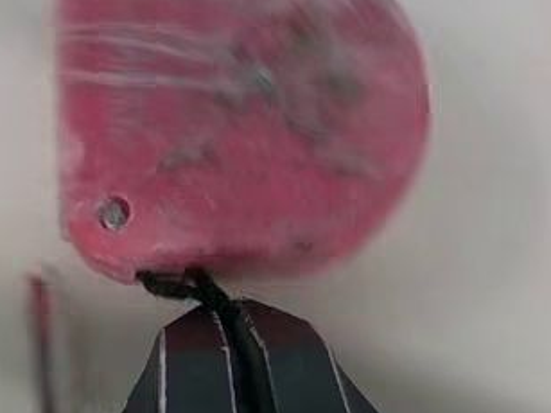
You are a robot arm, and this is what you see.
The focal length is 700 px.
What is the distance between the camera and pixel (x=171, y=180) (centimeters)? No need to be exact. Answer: Approximately 9 cm
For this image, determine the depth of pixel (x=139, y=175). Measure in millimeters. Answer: Approximately 93 mm
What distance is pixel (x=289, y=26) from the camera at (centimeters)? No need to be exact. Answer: Approximately 10 cm
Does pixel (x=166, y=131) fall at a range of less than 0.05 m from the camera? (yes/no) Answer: No
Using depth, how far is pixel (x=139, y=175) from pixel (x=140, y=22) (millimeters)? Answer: Approximately 24 mm
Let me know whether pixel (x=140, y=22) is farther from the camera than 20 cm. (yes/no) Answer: No
